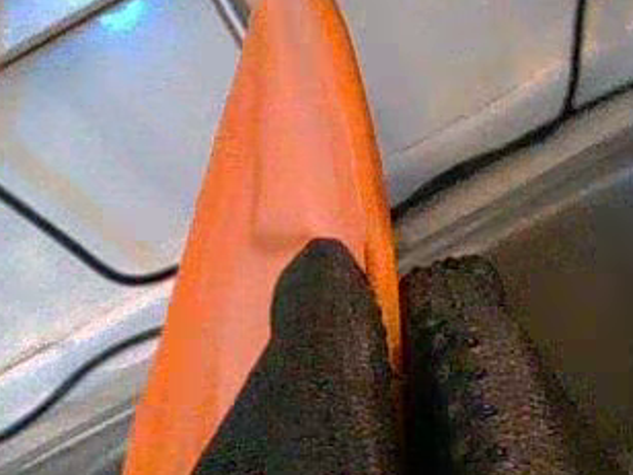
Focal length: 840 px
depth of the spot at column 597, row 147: 0.447 m
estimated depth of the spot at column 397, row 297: 0.089 m
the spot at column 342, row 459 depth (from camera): 0.063 m
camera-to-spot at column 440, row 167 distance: 0.504 m
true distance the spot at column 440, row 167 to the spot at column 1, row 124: 0.260 m
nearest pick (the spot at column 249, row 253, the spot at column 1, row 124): the spot at column 249, row 253
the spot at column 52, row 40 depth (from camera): 0.467 m
